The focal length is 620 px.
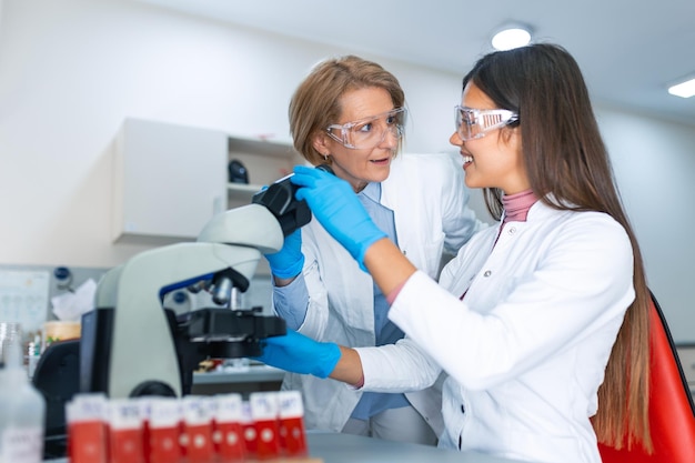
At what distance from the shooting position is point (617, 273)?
1.10m

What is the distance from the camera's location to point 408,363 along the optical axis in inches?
56.6

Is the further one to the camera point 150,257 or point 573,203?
point 573,203

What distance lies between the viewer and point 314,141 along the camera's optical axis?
1856 mm

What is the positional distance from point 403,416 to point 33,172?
2.45m

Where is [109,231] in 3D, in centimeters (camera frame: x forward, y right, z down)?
(333, -128, 0)

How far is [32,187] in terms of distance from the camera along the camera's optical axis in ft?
10.5

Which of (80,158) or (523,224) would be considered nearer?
(523,224)

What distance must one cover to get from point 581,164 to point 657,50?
12.0 feet

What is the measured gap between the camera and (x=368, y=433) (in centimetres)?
179

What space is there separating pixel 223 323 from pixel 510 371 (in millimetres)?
466

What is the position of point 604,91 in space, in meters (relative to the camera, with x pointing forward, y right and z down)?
(5.08, 2.10, -1.15)

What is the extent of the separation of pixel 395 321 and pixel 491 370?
0.18 m

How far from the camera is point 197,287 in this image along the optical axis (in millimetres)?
1130

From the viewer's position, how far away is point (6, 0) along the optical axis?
10.7 feet

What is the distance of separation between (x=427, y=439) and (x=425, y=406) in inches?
4.3

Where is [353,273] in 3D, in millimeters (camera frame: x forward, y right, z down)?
(1811, 18, 123)

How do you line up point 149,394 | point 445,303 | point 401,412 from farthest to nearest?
point 401,412 > point 445,303 > point 149,394

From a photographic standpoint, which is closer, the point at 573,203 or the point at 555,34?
the point at 573,203

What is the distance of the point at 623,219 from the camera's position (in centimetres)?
125

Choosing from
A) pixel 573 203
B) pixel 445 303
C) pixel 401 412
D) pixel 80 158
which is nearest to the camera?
pixel 445 303

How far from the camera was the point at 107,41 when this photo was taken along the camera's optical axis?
3.47 metres

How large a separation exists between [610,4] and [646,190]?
2.21m
